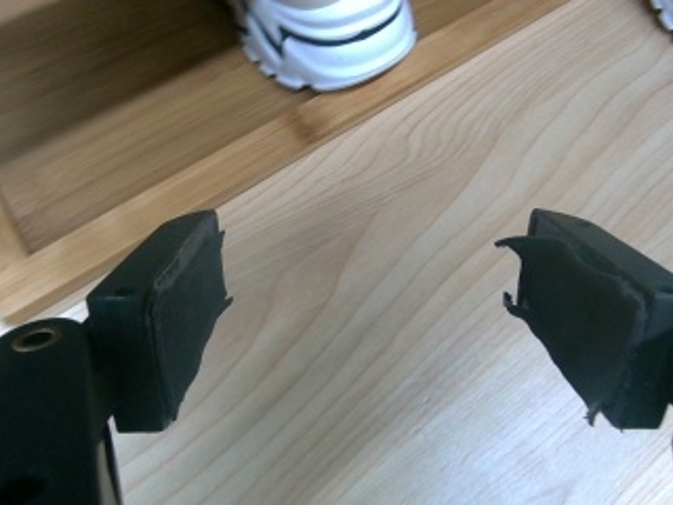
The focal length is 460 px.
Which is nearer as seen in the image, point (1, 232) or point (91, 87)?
point (1, 232)

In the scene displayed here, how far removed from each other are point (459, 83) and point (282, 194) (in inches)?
4.60

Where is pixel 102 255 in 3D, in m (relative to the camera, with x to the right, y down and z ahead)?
(-0.099, 0.001, 0.194)

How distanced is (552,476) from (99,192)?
0.742 feet

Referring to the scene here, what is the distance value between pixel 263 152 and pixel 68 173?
0.092 m

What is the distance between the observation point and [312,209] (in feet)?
0.707

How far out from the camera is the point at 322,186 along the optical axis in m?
0.220

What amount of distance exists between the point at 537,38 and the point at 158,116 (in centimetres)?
21.5

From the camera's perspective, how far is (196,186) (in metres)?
0.208

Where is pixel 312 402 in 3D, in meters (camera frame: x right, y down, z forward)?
(-0.010, 0.060, 0.182)

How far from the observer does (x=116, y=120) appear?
0.745 feet

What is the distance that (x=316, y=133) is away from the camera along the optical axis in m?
0.220

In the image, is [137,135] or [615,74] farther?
[615,74]

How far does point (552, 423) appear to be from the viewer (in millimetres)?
180

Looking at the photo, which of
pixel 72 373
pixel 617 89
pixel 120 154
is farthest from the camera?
pixel 617 89

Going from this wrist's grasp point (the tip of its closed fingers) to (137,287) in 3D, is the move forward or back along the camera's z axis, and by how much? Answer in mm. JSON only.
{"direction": "back", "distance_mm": 32}

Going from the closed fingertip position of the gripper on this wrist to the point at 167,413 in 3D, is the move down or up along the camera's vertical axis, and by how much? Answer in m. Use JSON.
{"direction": "down", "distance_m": 0.033}

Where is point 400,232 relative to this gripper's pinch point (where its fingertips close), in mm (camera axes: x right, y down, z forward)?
(23, -5, 104)

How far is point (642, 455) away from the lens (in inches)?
6.94

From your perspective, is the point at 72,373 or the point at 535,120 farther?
the point at 535,120

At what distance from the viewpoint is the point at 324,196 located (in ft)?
0.716

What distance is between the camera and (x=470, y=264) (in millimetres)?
206

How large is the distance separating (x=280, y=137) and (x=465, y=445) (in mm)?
157

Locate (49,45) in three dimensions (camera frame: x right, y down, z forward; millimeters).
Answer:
(-155, -112, 246)

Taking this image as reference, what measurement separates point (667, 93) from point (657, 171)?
0.054 meters

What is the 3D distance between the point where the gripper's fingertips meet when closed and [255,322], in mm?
101

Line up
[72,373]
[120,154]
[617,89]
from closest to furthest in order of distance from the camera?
1. [72,373]
2. [120,154]
3. [617,89]
